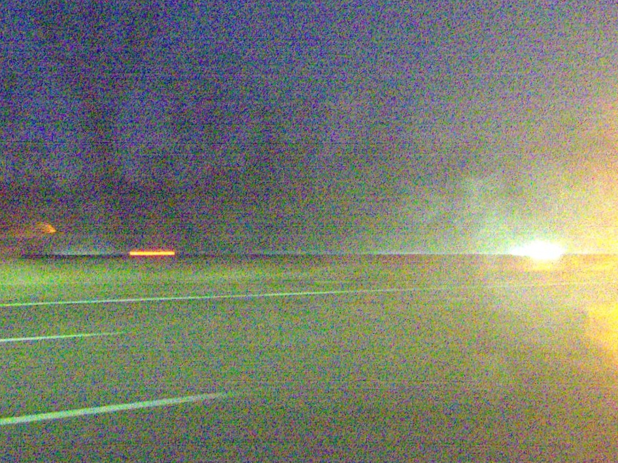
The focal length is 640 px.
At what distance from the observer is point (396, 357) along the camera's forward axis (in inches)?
294

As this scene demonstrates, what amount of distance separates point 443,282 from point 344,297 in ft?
17.4

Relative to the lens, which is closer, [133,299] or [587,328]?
[587,328]

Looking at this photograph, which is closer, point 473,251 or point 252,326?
point 252,326

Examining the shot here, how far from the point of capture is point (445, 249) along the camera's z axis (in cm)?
2286

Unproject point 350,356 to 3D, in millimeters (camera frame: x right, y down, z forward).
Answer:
(477, 1401, 7514)

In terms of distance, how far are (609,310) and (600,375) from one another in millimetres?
5935

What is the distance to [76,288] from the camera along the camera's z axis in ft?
43.3

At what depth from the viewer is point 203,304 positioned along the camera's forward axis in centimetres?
1138

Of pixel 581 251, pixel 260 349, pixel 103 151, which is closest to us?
pixel 260 349

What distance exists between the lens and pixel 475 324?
1012 centimetres

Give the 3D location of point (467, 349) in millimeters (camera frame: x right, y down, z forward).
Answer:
(1947, 1396, 7953)

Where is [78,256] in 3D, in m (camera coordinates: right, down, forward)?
(-4.89, 0.52, 13.48)

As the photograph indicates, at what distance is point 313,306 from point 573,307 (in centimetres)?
505

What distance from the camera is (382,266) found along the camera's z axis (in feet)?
57.9

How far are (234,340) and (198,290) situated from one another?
6000 millimetres

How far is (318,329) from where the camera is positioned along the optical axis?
9.17 metres

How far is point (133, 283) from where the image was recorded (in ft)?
45.6

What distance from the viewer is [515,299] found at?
44.9 ft

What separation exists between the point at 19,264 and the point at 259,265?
5.48 m

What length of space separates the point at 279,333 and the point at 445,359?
7.92 ft

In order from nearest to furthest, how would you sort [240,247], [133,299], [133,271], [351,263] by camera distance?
[133,299], [133,271], [351,263], [240,247]

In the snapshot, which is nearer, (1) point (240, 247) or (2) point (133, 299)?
(2) point (133, 299)
